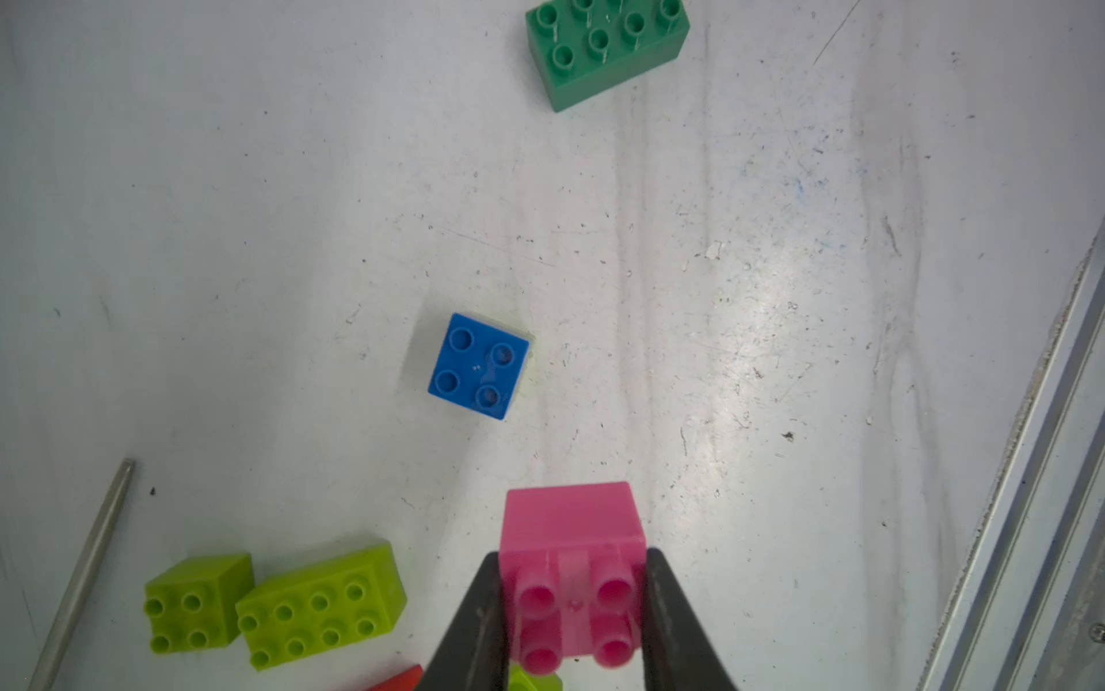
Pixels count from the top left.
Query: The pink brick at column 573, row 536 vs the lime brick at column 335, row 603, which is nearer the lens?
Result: pink brick
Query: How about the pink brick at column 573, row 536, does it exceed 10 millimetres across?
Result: Yes
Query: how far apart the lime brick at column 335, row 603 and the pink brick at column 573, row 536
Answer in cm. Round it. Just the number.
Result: 16
